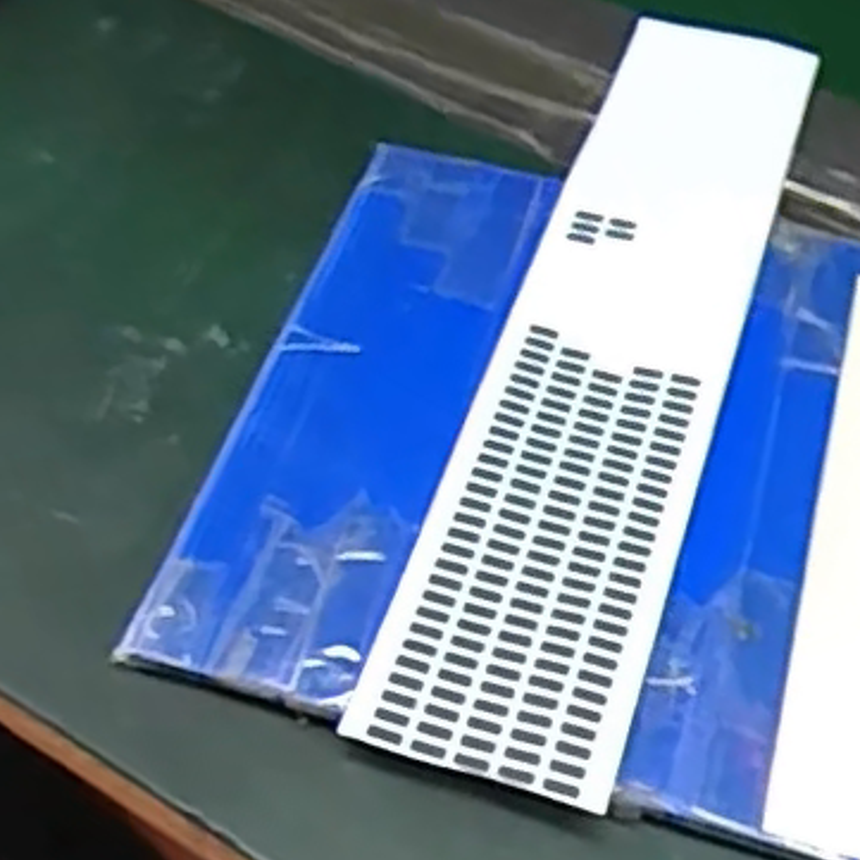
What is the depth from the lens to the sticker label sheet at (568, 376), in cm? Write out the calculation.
Edges: (689, 25), (468, 776)
Physical span across the view ≈ 23.3 cm
Span in pixels = √((689 − 468)² + (776 − 25)²) = 783 px
Focal length ≈ 1360 px
Distance = focal length × physical span / span in pixels = 1360 × 23.3 / 783 = 40.5 cm
